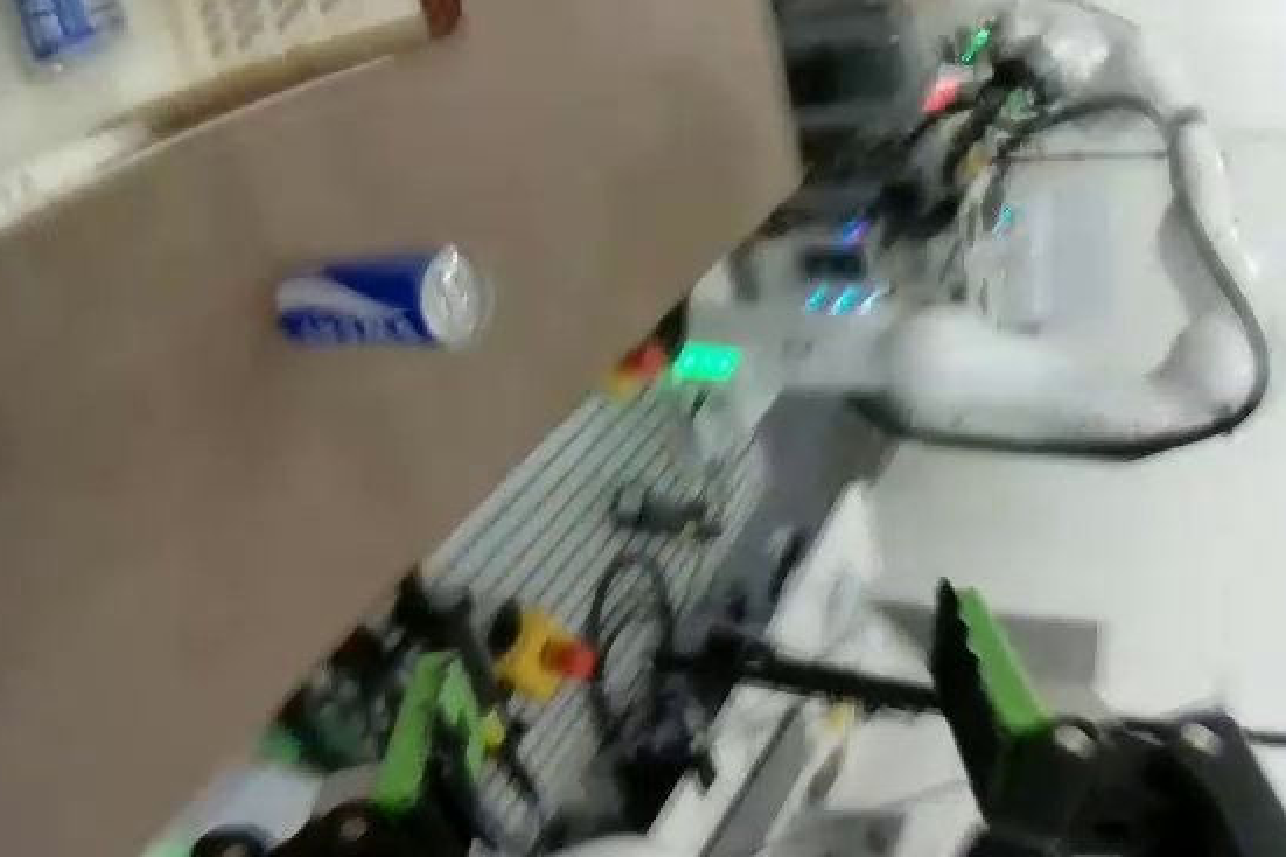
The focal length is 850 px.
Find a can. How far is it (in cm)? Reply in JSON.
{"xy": [404, 297], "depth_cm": 40.4}
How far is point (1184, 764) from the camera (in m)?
0.086
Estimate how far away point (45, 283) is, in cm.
34.2
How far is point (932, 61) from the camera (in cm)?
233.0
